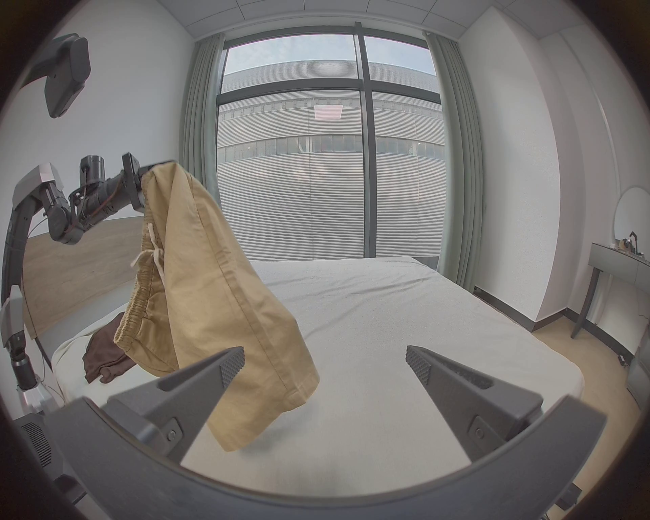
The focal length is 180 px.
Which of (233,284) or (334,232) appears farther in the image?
(334,232)

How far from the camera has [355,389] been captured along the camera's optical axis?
1.141 feet

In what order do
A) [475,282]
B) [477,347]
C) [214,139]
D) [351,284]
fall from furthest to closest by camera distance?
[475,282], [214,139], [351,284], [477,347]

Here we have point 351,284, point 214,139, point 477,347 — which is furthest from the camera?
point 214,139

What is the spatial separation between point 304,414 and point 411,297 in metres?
0.670

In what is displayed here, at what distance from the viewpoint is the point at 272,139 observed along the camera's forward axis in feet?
4.395

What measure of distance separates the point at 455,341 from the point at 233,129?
83.33 inches

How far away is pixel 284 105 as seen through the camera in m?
1.260

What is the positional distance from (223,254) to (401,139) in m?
1.697

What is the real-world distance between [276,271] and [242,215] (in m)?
0.700

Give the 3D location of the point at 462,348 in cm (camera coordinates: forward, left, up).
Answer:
(40.8, -41.4, -26.6)

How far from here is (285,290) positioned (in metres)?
0.887

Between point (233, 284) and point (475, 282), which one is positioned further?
point (475, 282)

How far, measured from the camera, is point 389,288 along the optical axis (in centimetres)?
86.9

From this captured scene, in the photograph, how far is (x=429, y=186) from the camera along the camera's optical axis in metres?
1.363

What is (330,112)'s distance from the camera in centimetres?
130.0

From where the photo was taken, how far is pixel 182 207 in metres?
0.196

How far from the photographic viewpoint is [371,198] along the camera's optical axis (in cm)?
138.2

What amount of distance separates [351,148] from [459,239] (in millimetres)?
1260

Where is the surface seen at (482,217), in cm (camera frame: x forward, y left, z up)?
(125.9, -147.3, 39.9)

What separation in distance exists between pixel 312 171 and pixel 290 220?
0.479 meters

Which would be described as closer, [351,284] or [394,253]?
[351,284]

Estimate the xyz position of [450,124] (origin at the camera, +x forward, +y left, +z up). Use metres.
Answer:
(1.096, -1.115, 1.207)
